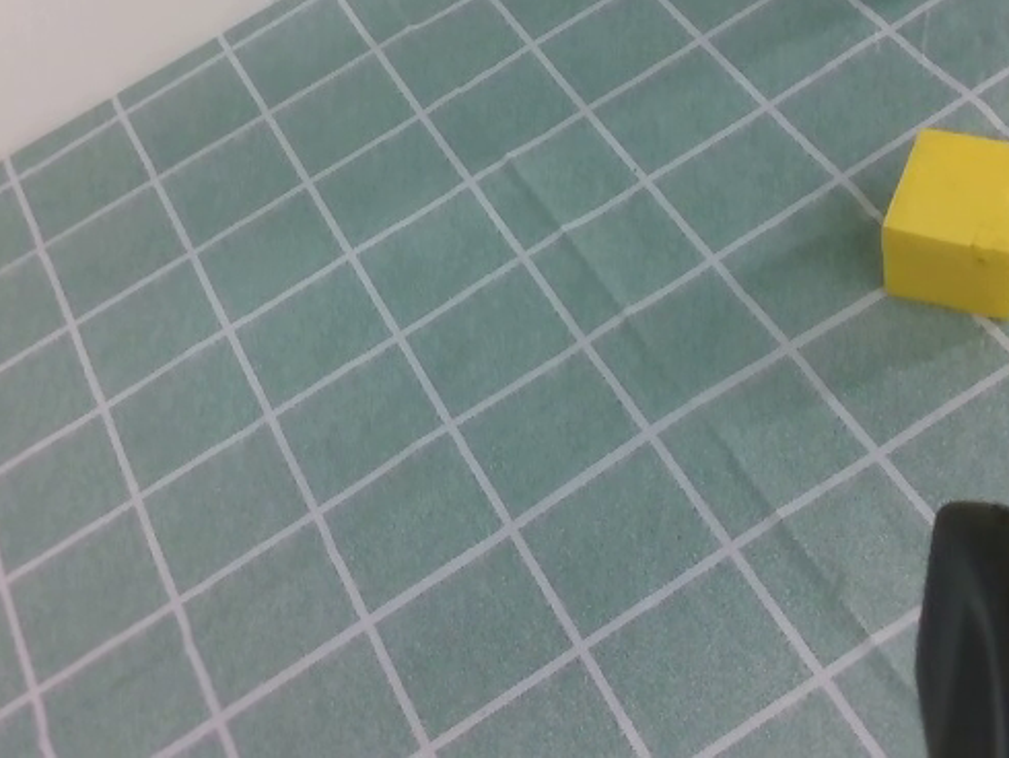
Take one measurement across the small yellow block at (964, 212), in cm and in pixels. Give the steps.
Actual span: about 4.9 cm
Endpoints: (944, 306), (981, 139)
Span in pixels = sqrt((981 - 944)^2 + (306 - 139)^2) = 171 px
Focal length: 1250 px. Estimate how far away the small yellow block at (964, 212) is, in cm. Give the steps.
Depth = focal length * actual span / span in pixels = 1250 * 4.9 / 171 = 35.8 cm
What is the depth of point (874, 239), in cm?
39.1
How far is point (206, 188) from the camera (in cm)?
47.9
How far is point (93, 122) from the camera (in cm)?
51.6
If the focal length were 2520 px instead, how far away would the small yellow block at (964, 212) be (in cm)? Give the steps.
Depth = focal length * actual span / span in pixels = 2520 * 4.9 / 171 = 72.2 cm
